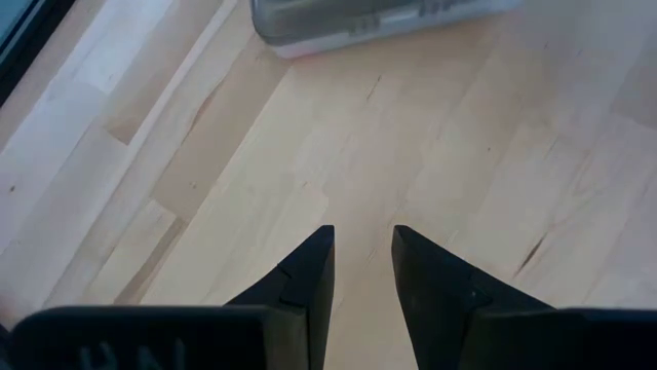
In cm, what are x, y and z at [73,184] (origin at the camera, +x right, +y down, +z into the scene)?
(-23.5, -0.4, 30.0)

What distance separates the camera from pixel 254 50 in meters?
0.29

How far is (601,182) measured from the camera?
0.24 metres

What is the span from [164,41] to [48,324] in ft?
1.11

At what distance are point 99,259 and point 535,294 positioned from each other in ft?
1.15

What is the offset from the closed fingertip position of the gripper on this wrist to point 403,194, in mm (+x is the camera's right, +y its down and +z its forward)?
(46, -14, 147)

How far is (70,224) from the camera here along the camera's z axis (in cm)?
29.4

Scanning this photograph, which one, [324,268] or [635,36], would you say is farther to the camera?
[635,36]

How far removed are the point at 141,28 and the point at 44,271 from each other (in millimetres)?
239

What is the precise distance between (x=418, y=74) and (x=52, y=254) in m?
0.35

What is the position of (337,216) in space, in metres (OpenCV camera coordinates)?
(0.004, 0.022, 0.261)

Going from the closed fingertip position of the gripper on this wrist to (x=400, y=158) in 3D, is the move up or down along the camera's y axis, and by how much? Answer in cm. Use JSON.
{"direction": "up", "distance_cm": 4.2}

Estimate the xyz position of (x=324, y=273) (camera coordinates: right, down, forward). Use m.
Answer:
(-0.002, 0.021, 0.081)

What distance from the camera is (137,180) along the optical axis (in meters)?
0.29

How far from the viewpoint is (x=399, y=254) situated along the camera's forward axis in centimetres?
9.5

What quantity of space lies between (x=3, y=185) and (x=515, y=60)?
46.8 centimetres

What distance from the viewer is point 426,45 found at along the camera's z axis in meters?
0.27

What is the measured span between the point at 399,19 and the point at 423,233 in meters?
0.17

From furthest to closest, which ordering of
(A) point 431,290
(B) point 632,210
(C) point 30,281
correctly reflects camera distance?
(C) point 30,281, (B) point 632,210, (A) point 431,290

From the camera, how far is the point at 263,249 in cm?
26.6

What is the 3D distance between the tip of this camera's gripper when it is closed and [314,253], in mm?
29

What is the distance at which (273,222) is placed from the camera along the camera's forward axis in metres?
0.27

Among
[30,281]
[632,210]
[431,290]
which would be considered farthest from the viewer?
[30,281]

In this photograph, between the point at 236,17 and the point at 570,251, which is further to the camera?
the point at 236,17

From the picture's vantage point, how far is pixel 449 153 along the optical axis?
0.844 ft

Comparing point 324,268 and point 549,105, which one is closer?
point 324,268

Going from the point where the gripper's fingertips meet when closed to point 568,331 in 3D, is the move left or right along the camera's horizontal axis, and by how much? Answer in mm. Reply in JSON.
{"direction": "right", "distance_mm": 16}
